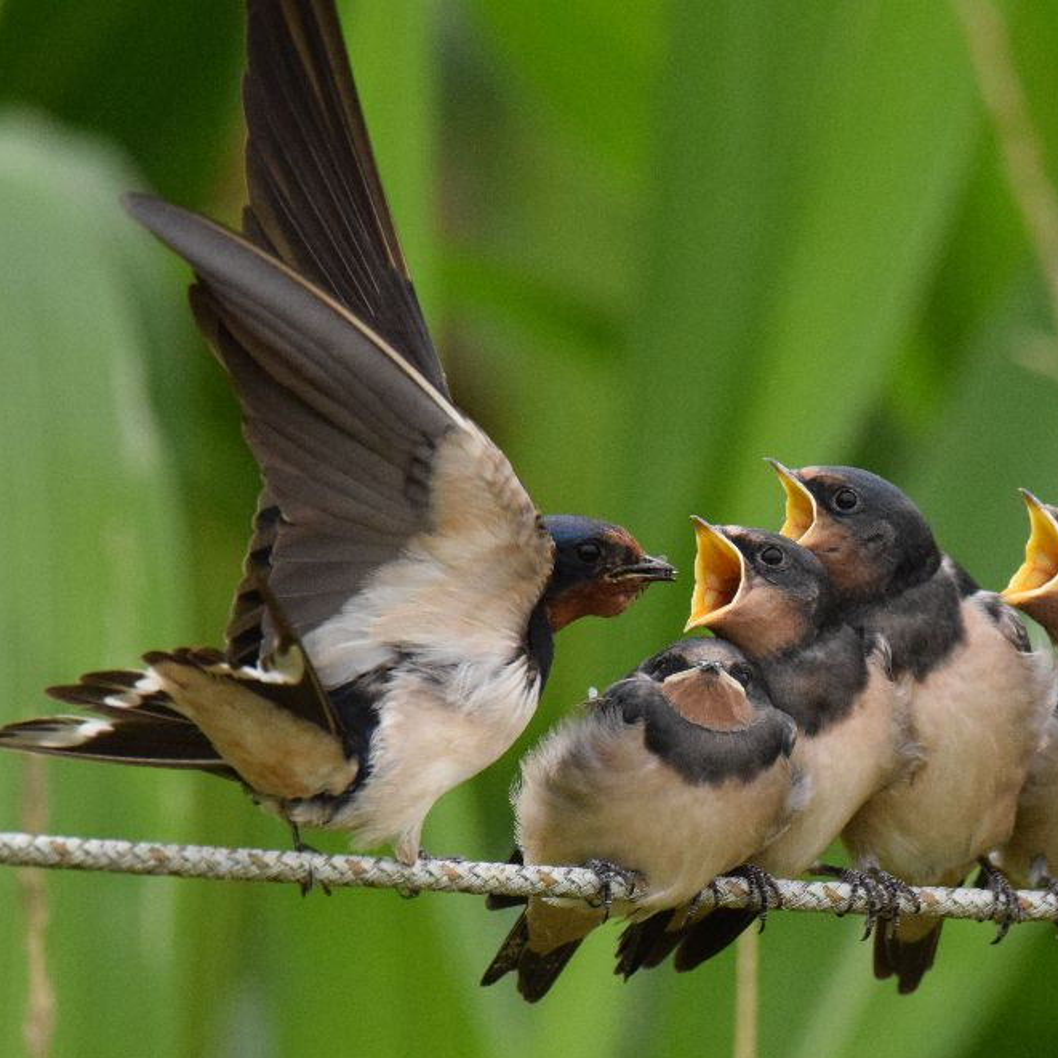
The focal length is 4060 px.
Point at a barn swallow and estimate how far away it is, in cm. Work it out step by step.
Position in the image: (945, 693)
Edge pixels: (879, 476), (997, 935)
Apparent span = √((997 − 879)² + (935 − 476)²) = 474 px
True span ≈ 8.5 cm
Distance from the camera = focal length × true span / apparent span = 4060 × 8.5 / 474 = 72.8 cm
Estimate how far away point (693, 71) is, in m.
0.872
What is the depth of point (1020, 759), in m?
0.730
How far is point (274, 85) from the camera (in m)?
0.647
